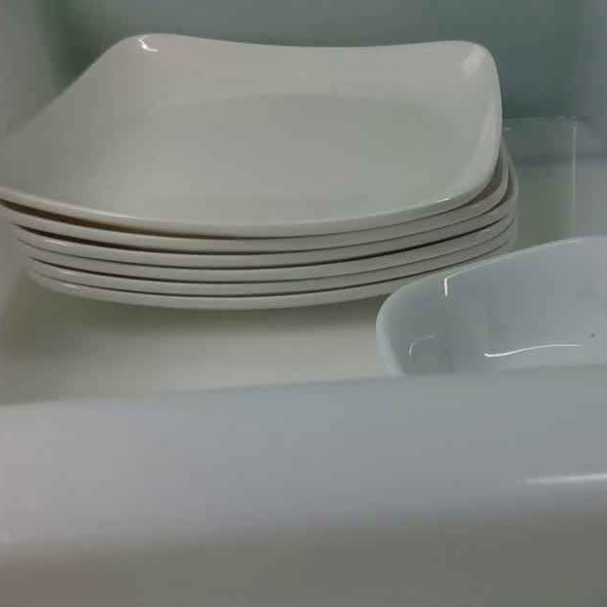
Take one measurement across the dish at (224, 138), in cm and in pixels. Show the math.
Physical span: about 22.5 cm
Opposite edges: (18, 131), (499, 142)
Apparent span = sqrt((499 - 18)^2 + (142 - 131)^2) = 481 px
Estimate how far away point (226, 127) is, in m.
0.466
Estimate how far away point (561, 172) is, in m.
0.530
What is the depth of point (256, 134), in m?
0.459
